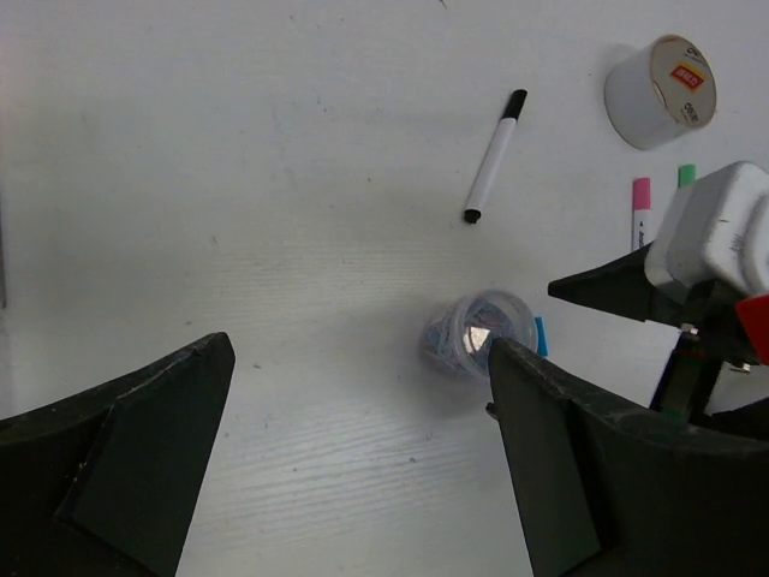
**Question:** Need to know: does aligning with the black-capped marker require a leftward move of the jaws?
**Answer:** no

**Question:** remaining fingertip advance to the black-capped marker?
**Answer:** 22.6 centimeters

